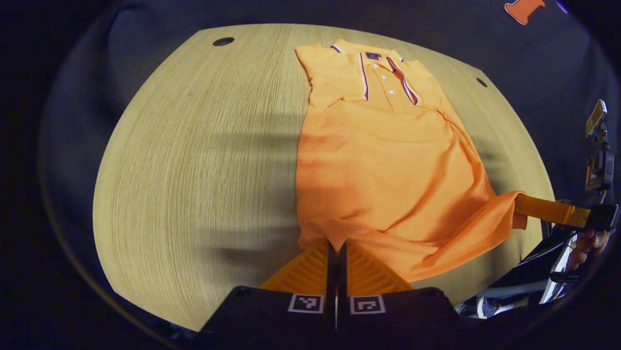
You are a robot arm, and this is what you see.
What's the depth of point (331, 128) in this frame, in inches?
9.9in
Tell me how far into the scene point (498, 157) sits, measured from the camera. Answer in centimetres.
27.5cm
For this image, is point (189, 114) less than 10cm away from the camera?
no
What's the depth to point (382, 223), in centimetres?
20.6cm
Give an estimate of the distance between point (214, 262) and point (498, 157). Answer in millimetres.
526mm
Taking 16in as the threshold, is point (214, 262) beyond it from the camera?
no
